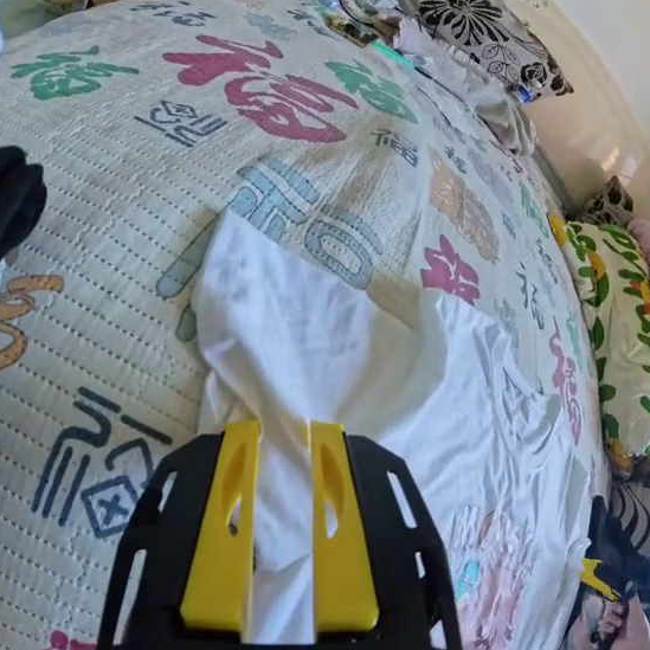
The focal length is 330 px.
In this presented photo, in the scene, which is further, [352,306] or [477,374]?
[477,374]

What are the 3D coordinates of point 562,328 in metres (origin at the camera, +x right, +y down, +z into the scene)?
(0.463, -0.021, 0.570)

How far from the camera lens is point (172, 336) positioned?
14.9 centimetres

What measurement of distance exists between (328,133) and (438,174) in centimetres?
19.0

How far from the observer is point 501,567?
0.800ft

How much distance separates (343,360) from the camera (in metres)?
0.206

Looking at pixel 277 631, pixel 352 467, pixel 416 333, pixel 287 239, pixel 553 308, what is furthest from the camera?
pixel 553 308

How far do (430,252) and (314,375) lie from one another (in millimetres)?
192

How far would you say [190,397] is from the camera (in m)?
0.144

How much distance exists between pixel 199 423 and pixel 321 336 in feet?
0.294

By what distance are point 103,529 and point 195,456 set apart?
6.9 cm

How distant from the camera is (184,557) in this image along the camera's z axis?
0.057 metres

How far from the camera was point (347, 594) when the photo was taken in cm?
5.3

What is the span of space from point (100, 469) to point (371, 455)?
0.365 ft

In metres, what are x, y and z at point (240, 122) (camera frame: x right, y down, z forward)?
(-0.060, -0.164, 0.240)

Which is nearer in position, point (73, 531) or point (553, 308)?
point (73, 531)

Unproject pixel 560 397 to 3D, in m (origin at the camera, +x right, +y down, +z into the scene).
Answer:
(0.369, 0.087, 0.443)

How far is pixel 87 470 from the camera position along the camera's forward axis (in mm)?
105

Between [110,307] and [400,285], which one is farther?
[400,285]

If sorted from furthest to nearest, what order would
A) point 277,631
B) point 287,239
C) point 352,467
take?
point 287,239 > point 277,631 > point 352,467

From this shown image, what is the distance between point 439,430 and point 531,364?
0.240m

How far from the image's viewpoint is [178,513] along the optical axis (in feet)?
0.224

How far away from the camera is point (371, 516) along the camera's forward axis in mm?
74
